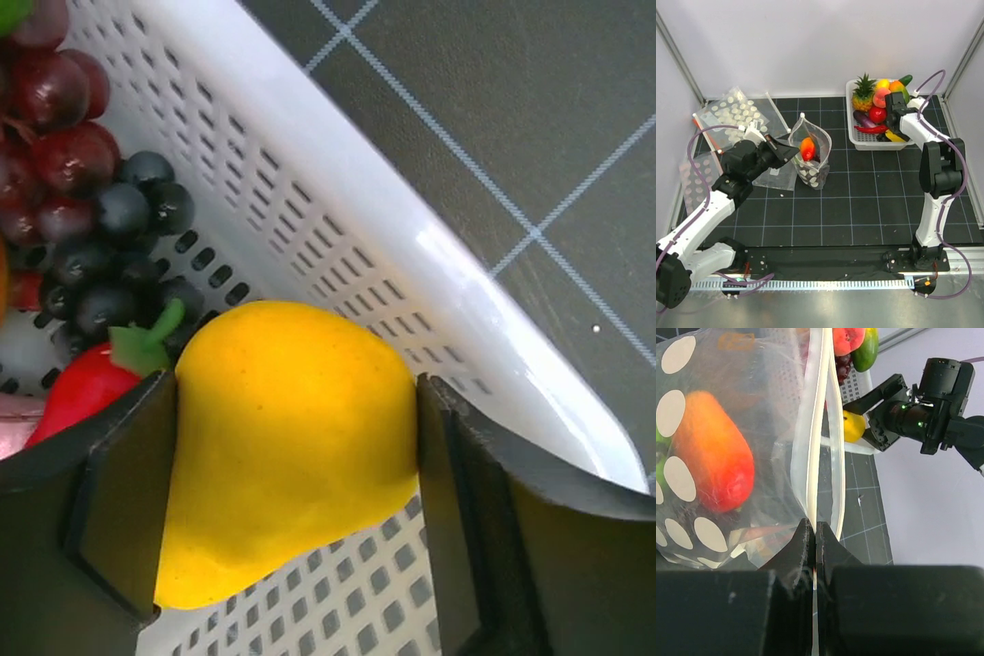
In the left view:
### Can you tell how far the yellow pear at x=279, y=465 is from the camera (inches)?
Estimated at 4.6 inches.

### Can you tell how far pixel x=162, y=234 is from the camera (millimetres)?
It's roughly 173 millimetres from the lens.

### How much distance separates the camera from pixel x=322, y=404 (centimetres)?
The depth is 12.0 centimetres.

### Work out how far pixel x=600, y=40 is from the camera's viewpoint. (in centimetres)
Roughly 21.0 centimetres.

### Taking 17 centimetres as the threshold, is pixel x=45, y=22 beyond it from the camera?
no

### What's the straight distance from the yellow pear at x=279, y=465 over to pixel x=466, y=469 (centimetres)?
Looks like 4.1 centimetres.

